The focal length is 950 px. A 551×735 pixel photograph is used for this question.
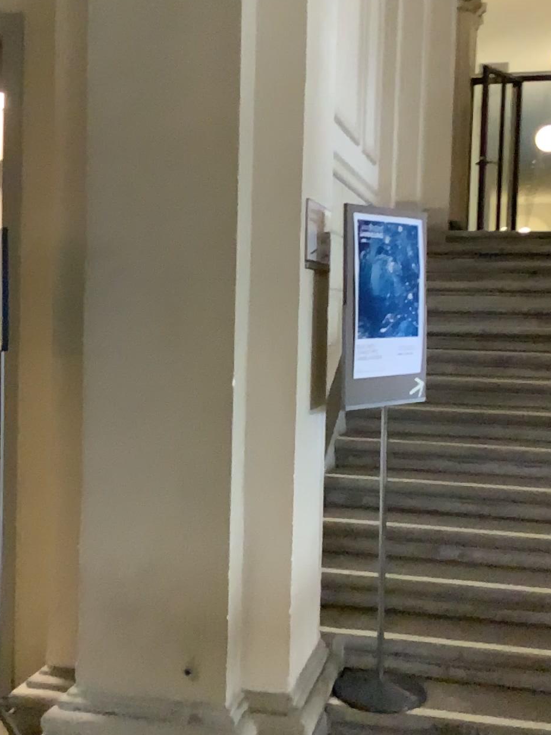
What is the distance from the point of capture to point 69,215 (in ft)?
10.6

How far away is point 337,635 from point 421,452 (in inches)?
50.2

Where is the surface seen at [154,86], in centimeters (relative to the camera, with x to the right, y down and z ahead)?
(-40, -93, 310)

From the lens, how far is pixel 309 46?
3150mm

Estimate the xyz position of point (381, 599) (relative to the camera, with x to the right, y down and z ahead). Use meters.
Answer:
(0.45, 0.97, 4.02)

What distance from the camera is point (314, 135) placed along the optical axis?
3176 millimetres

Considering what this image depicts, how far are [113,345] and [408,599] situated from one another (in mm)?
1732

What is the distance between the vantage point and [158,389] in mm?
3154

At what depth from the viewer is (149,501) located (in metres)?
3.18

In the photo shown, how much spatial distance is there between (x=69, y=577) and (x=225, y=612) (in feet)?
2.09

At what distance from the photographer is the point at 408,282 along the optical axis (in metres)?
3.63

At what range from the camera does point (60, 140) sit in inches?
136

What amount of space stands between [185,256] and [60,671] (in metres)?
1.56

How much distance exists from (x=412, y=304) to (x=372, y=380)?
374 millimetres

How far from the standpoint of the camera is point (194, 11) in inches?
120

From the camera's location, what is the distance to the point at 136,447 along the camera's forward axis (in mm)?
3185

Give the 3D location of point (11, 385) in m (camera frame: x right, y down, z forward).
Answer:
(-1.05, 0.07, 3.77)
